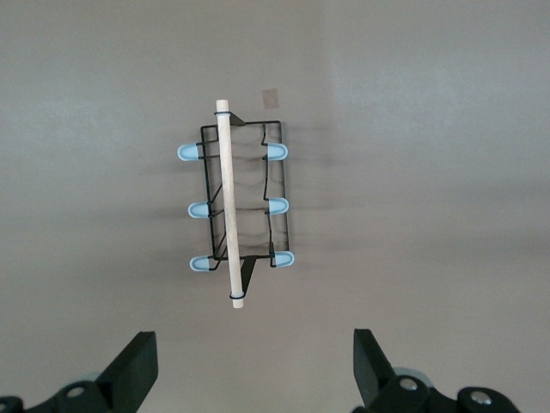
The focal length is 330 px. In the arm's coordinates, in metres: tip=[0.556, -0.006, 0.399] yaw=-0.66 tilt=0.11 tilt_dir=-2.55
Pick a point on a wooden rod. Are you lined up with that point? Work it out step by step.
Wooden rod: pixel (229, 206)
Going straight down, the gripper lands at: (279, 200)
Error right in the image ≈ -0.051 m
Error up in the image ≈ 0.025 m
Image right, in the arm's axes = (cos(yaw), sin(yaw)) = (cos(-0.66), sin(-0.66)) = (0.790, -0.613)
Image up, in the arm's axes = (-sin(yaw), cos(yaw)) = (0.613, 0.790)
Move = error right · image right + error up · image up = -0.051 · (0.790, -0.613) + 0.025 · (0.613, 0.790) = (-0.025, 0.051) m
Goal = tip + move = (0.556, -0.006) + (-0.025, 0.051) = (0.531, 0.045) m
Distance to move = √((-0.025)² + 0.051²) = 0.057 m
Lined up (within 0.02 m)? 0.057 ≥ 0.02, so no
